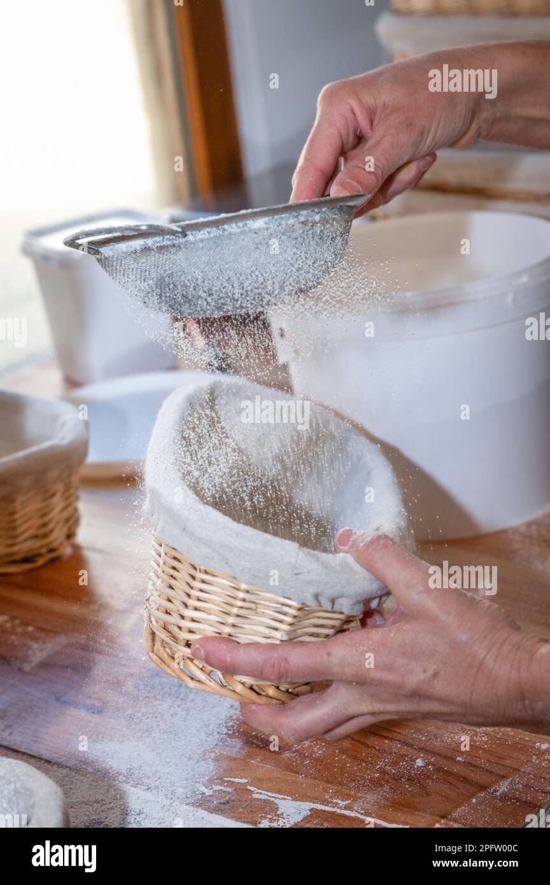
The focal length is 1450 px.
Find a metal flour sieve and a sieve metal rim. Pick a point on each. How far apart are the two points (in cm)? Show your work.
Metal flour sieve: pixel (225, 258), depth ≈ 84.6 cm
Sieve metal rim: pixel (182, 228), depth ≈ 82.8 cm
Gap across the image ≈ 2.8 cm
Depth gap = 84.6 - 82.8 = 1.8 cm
Straight-line distance = √(gap across the image² + depth gap²) = √(2.8² + 1.8²) = 3.3 cm
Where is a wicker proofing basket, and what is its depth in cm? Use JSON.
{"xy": [228, 617], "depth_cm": 85.0}
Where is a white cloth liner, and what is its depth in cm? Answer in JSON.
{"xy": [281, 461], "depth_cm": 94.4}
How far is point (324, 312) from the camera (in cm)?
94.1
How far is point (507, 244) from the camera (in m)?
1.13
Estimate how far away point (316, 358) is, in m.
0.97
